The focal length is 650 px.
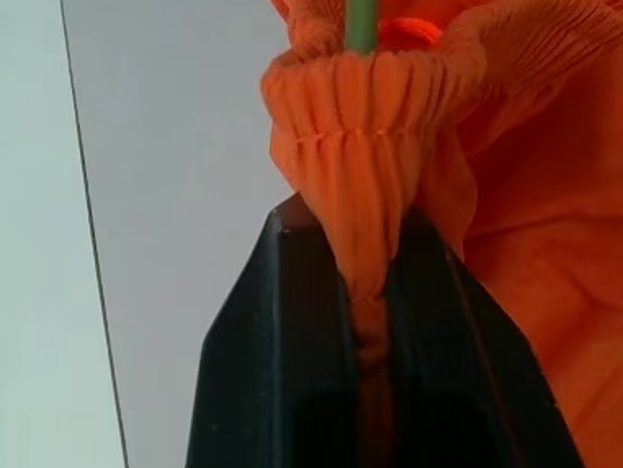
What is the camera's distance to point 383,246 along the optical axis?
0.068 meters

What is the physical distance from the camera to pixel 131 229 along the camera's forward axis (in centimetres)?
31.5

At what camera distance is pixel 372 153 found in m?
0.067

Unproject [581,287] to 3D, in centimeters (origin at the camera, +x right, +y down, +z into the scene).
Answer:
(7.6, 1.5, 18.8)

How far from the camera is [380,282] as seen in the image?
0.068 metres

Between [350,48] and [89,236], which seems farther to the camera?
[89,236]

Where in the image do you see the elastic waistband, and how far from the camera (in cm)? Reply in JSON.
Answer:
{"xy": [367, 110], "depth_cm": 6.6}

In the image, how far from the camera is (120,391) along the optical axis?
299mm

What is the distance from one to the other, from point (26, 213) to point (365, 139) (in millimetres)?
332

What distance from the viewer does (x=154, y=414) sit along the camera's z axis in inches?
11.30

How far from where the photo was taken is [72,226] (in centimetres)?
33.5

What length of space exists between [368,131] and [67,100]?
0.331 meters

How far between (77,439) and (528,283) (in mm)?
223

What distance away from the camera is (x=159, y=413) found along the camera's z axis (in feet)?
0.939

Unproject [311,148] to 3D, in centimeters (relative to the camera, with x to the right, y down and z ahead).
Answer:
(0.0, -0.9, 6.8)

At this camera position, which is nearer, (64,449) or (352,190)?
(352,190)

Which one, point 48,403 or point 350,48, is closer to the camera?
point 350,48
